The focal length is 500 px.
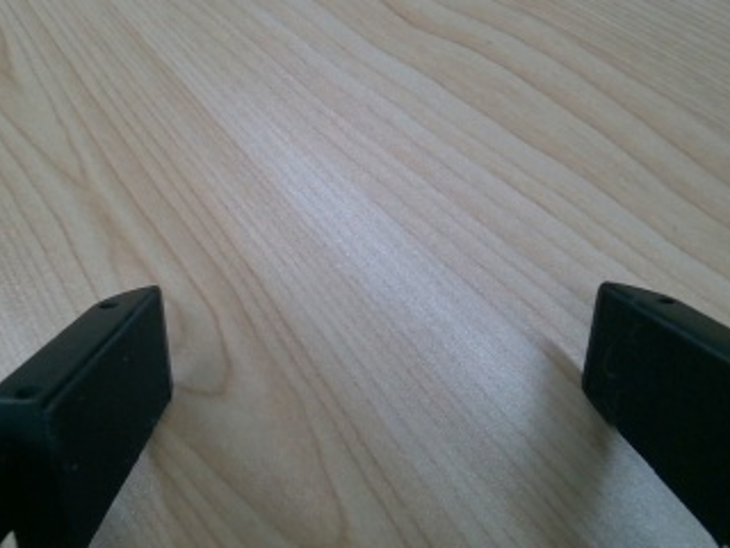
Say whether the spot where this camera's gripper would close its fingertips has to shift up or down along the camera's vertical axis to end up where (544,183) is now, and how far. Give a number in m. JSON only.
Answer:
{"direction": "up", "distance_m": 0.029}

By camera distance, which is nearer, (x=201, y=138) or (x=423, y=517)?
(x=423, y=517)

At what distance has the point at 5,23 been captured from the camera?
0.147 m

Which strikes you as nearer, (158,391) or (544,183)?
(158,391)

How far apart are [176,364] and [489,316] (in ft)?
0.220

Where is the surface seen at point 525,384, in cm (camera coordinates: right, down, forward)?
(3.2, 2.2, 10.3)

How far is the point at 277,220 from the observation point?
118 millimetres

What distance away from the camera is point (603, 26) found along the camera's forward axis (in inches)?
6.25

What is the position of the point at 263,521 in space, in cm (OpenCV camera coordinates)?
(-1.8, 4.4, 8.7)

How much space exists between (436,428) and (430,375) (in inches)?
0.41

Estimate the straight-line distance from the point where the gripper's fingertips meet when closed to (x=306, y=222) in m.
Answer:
0.025

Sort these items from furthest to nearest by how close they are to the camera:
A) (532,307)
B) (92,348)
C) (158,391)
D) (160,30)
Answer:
(160,30) > (532,307) > (158,391) > (92,348)

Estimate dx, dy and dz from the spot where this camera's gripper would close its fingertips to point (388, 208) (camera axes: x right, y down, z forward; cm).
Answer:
(0.4, -2.2, 0.9)

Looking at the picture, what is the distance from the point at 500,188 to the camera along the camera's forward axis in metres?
0.126

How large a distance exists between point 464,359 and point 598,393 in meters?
0.025

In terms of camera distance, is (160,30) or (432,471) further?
(160,30)

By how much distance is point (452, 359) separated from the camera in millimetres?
104

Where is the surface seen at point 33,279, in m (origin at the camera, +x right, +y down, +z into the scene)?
(-0.075, 0.001, 0.106)

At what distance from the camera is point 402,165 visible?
5.05 inches

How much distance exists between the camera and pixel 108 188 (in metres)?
0.119

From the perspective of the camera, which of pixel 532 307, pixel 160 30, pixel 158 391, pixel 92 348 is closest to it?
pixel 92 348

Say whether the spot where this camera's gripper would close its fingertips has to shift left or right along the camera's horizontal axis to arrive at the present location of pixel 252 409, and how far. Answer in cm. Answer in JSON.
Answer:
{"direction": "left", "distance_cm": 2.4}

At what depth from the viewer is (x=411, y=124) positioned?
0.135m

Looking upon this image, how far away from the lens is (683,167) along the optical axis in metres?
0.133

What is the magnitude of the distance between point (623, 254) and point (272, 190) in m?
0.085

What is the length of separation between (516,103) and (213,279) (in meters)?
0.096

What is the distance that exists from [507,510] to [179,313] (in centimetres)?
7.6
